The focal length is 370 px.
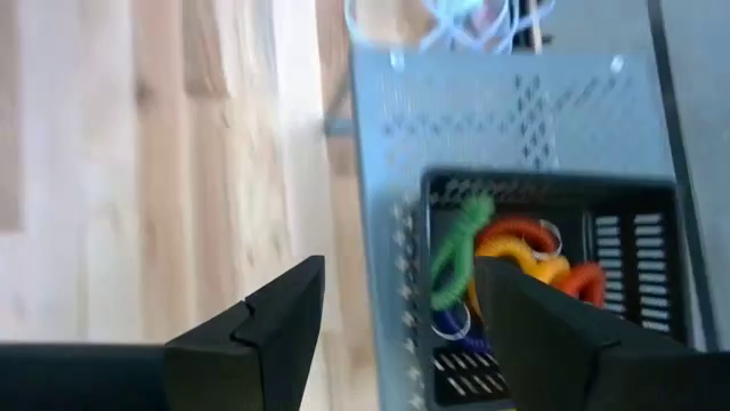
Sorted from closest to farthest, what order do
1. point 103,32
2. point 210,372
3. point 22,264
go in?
1. point 210,372
2. point 22,264
3. point 103,32

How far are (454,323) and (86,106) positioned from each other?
361mm

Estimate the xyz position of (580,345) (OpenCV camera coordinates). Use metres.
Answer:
(0.036, 0.023, 0.061)

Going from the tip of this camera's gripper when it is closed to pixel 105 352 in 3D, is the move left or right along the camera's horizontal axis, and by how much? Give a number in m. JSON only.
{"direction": "left", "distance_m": 0.035}

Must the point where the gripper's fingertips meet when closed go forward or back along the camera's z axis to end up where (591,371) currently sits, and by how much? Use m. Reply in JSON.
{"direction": "back", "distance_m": 0.050}

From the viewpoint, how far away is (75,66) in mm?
333

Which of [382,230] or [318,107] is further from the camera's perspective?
[318,107]

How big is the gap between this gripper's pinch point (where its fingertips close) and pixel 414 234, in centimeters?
12.1

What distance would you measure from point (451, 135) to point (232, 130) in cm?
22.1

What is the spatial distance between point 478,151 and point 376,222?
3.32 inches

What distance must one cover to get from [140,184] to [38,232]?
88mm

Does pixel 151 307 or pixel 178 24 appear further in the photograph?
pixel 178 24

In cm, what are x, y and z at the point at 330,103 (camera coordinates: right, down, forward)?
(-3.7, -10.8, 38.5)

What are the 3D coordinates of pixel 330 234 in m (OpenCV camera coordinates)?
(-0.035, 0.027, 0.371)

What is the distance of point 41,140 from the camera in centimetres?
32.0

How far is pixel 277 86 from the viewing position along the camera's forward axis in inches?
14.72

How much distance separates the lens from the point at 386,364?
216mm

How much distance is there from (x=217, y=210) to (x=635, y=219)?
333 mm

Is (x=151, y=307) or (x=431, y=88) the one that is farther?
(x=151, y=307)

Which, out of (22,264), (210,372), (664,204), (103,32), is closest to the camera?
(210,372)

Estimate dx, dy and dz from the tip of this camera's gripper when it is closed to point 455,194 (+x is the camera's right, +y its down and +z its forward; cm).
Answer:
(4.2, -2.6, 10.9)

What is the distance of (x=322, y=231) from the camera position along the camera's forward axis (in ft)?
1.212

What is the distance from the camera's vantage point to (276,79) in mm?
374

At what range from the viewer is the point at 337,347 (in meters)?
0.361

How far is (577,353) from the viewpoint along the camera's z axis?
0.062 metres

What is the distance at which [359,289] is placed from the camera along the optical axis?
0.372m

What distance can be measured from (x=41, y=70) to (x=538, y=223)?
0.431 metres
